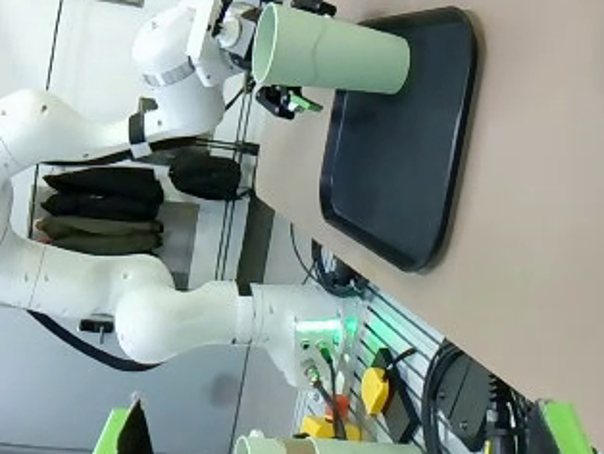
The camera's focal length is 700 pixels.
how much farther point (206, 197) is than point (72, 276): 3.288 m
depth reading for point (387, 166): 0.770 m
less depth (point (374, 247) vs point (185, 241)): point (374, 247)
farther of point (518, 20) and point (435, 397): point (435, 397)
